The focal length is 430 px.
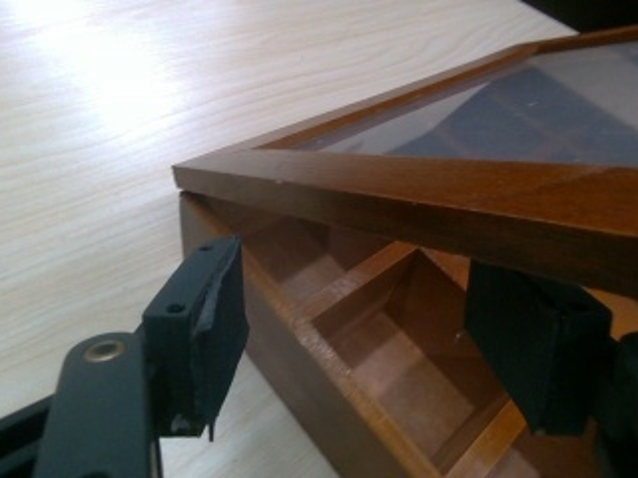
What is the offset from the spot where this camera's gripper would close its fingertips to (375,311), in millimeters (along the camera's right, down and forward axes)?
(17, 26, 85)

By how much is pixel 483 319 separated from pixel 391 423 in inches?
1.92

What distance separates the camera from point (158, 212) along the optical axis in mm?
217

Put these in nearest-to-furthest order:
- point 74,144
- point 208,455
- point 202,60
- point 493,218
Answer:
point 493,218
point 208,455
point 74,144
point 202,60

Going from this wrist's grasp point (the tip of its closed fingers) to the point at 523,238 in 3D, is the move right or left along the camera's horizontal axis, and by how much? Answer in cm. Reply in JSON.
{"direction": "right", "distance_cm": 1.9}

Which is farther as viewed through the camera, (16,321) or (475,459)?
(16,321)

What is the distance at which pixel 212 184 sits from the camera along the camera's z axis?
0.145 metres

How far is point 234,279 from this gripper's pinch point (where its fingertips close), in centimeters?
3.4

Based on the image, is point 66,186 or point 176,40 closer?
point 66,186

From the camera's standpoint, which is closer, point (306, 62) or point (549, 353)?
point (549, 353)

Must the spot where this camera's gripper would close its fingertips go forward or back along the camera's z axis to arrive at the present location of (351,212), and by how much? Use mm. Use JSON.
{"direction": "back", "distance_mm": 30}

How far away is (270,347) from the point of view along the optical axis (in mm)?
154

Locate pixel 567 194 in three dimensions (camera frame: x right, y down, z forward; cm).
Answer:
(3.6, -0.6, 6.2)

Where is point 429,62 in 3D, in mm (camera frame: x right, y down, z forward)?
(98, -156, 384)

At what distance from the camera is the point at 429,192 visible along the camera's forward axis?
7.3 centimetres

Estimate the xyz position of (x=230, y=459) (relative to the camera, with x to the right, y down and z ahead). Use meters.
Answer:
(-0.032, 0.079, 0.154)

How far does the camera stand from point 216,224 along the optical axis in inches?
6.17

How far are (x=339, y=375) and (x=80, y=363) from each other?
0.257 feet

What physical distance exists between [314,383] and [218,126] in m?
0.186

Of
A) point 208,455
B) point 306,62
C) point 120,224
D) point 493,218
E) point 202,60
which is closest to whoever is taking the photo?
point 493,218

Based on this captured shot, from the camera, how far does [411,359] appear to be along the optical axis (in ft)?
0.624

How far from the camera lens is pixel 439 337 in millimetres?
188

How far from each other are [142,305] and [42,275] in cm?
4.5

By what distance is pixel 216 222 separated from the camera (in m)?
0.158

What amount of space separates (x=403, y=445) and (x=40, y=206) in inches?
7.62

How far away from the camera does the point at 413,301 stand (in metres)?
0.187
